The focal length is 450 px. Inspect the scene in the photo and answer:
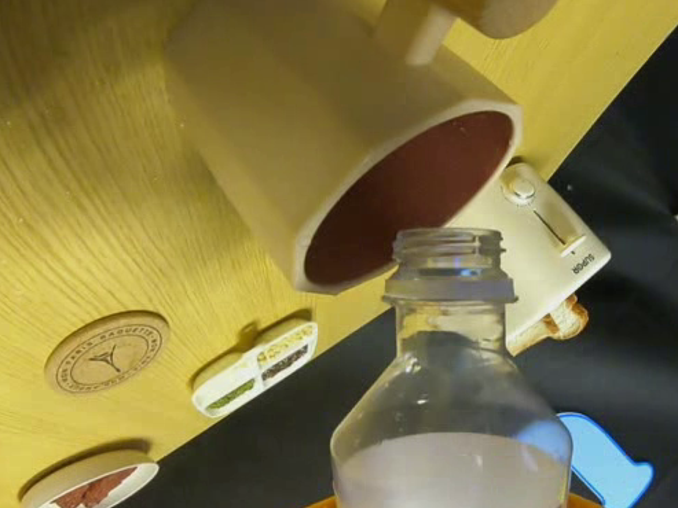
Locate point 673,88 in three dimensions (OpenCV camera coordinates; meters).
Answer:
(0.711, -0.476, 0.757)

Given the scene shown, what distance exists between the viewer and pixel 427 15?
0.072 meters

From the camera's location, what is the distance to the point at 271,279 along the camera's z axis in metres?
0.362

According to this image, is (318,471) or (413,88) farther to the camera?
(318,471)

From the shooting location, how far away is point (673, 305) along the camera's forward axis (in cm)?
77.8

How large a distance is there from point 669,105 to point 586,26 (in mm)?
745

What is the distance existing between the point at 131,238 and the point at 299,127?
0.161m

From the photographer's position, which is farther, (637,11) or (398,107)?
(637,11)

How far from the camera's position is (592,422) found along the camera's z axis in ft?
2.190

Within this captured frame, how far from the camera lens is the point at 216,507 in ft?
1.932

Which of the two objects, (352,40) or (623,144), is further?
(623,144)

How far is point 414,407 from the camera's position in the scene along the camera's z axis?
0.303 feet

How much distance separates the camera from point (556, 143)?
511 mm

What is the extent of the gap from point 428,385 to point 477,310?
0.073ft

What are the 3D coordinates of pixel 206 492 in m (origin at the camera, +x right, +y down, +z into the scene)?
(-0.237, 0.410, 0.601)

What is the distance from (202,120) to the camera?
108 millimetres

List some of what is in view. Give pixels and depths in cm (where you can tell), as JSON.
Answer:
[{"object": "round wooden coaster", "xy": [106, 353], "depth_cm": 24.1}, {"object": "cream cup", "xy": [333, 135], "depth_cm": 7.7}, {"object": "flat white tray", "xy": [255, 368], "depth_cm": 40.5}, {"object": "small white dish", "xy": [90, 489]}]

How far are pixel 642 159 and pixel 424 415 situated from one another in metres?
1.116
